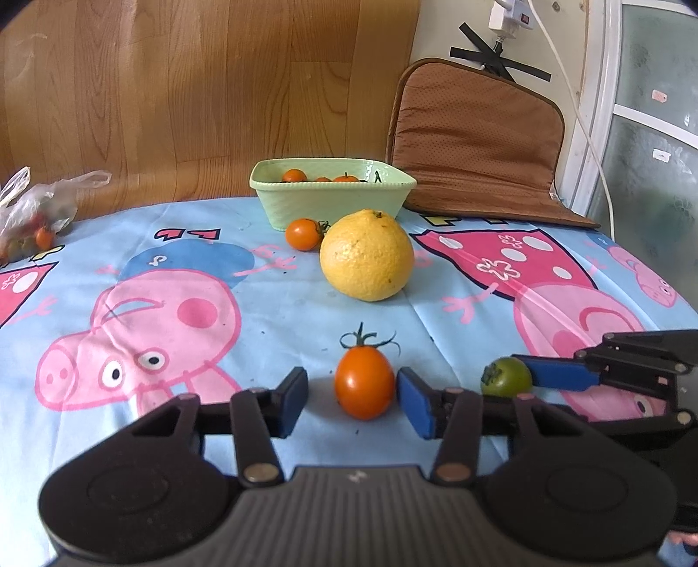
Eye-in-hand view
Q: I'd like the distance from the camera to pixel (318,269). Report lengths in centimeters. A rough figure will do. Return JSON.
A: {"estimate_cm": 26}
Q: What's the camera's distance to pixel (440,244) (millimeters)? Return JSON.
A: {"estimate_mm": 311}
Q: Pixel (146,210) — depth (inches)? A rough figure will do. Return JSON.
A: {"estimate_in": 14}
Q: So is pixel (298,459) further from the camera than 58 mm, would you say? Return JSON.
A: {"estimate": true}
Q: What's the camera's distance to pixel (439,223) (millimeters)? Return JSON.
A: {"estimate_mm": 366}
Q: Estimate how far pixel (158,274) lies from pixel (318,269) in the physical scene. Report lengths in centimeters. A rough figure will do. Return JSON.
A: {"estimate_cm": 14}
